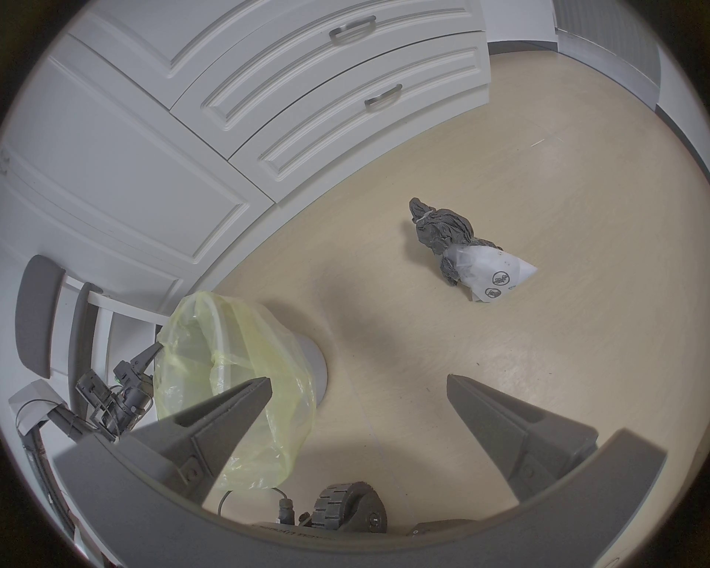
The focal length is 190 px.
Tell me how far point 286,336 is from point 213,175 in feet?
1.428

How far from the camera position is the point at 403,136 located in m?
0.475

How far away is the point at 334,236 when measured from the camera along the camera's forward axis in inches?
18.88

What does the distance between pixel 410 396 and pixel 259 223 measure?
601mm

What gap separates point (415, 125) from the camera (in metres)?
0.450

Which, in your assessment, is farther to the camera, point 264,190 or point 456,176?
point 264,190

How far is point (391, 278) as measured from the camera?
0.376 metres

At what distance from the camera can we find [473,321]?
28.6cm

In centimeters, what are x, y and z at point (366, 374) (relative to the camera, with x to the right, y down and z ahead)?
(2.1, 16.4, 33.3)

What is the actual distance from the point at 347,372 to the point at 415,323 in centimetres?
15.9

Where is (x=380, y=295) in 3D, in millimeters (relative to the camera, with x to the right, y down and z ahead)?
(50, 20, 374)

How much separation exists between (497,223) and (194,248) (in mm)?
808

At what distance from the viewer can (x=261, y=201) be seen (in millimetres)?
481

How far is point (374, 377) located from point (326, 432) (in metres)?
0.157

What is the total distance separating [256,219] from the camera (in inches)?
20.42

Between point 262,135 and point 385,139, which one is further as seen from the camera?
point 385,139

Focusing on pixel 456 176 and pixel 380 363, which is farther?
pixel 456 176

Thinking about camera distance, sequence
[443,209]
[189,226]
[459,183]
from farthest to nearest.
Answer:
[189,226] → [459,183] → [443,209]

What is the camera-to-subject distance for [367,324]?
14.37 inches

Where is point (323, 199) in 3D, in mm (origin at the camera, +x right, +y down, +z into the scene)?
(-95, -259, 549)

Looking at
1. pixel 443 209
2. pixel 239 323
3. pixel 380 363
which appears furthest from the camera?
pixel 380 363

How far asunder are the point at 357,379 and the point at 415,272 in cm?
23.2

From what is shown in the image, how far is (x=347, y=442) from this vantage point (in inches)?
11.80
